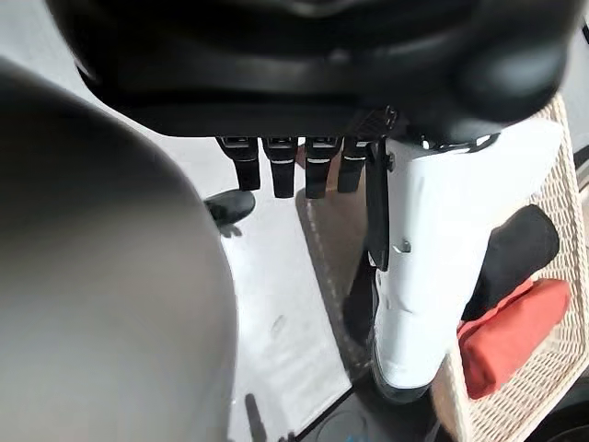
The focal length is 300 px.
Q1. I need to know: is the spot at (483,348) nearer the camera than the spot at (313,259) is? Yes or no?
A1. Yes

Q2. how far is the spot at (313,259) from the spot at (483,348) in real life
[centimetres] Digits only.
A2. 34.7

